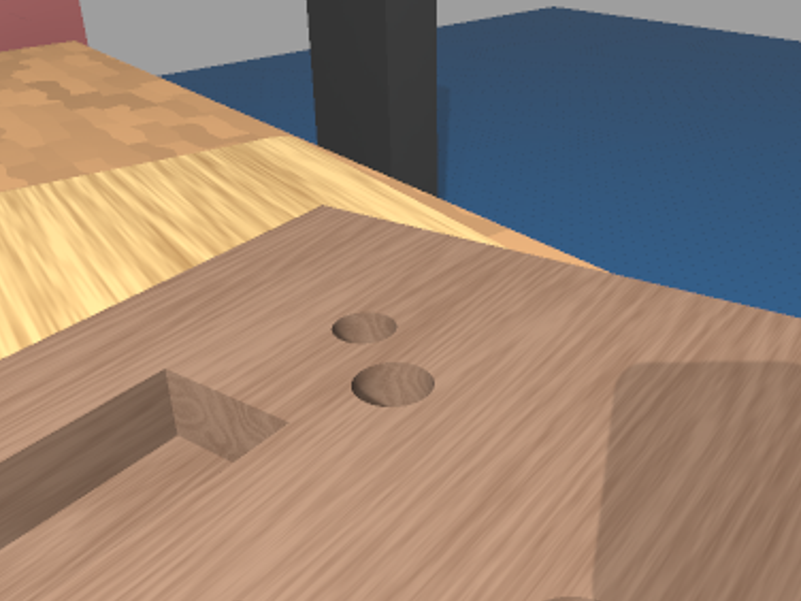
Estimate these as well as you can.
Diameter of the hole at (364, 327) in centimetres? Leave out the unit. 1.6
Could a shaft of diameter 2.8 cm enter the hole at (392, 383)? No.
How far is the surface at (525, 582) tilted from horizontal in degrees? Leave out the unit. 0
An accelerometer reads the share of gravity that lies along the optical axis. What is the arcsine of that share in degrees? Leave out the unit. 27
